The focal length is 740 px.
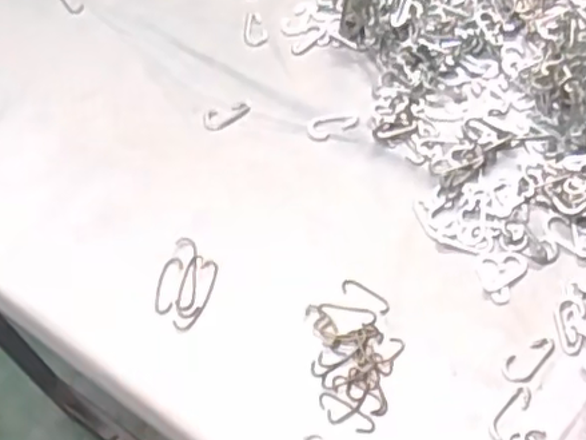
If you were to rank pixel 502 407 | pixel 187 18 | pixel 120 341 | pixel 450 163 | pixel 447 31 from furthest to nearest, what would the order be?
pixel 187 18 → pixel 447 31 → pixel 450 163 → pixel 120 341 → pixel 502 407

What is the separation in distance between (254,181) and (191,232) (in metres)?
0.059

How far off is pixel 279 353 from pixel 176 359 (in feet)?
0.204

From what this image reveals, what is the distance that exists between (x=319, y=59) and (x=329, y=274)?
0.202 metres

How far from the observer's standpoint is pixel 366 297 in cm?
46.0

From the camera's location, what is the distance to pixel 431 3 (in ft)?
1.927

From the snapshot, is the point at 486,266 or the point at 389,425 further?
the point at 486,266

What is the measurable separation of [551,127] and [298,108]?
0.607 feet

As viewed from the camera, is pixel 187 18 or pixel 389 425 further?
pixel 187 18

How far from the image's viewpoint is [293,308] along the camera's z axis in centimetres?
46.1

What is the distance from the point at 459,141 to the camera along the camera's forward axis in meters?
0.524

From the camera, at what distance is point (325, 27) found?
0.615m

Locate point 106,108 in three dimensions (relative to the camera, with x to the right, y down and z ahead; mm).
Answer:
(-143, -84, 588)

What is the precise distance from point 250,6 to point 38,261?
28.1 cm

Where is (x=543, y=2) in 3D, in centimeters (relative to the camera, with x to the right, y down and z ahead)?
(20.6, -17.8, 60.6)

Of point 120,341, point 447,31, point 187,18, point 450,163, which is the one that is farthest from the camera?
point 187,18

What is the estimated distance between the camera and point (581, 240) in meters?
0.465

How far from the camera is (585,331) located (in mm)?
427

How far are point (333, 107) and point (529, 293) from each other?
20.4 cm

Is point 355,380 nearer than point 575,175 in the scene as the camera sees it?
Yes

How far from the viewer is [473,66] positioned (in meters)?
0.568

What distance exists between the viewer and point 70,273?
0.495m

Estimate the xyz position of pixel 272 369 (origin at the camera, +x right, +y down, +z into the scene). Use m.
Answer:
(-0.012, 0.090, 0.439)
